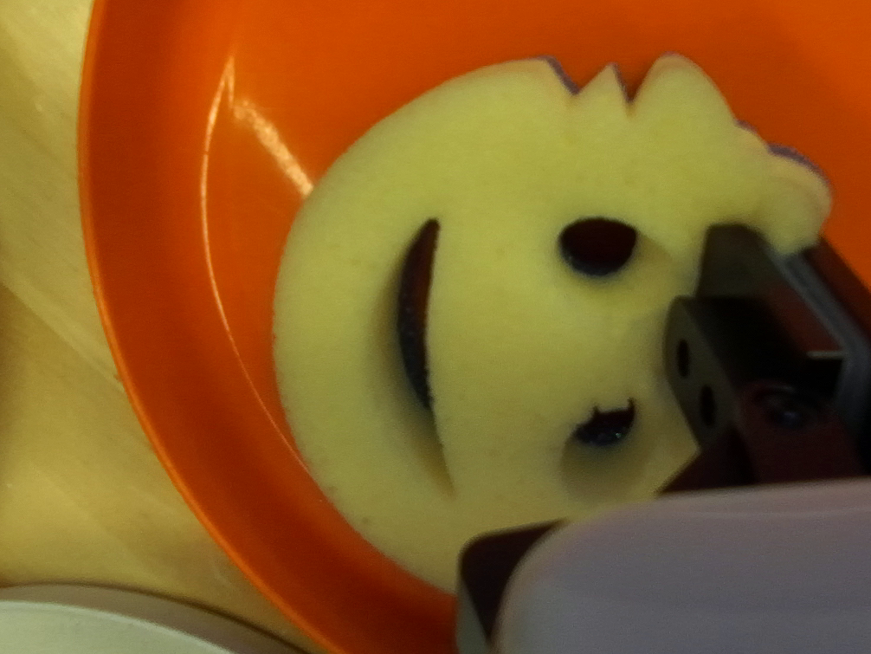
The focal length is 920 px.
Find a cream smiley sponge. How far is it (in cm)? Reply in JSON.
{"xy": [492, 254], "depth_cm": 16.4}
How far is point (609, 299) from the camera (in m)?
0.162
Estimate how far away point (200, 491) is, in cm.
20.7
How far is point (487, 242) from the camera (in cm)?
16.4
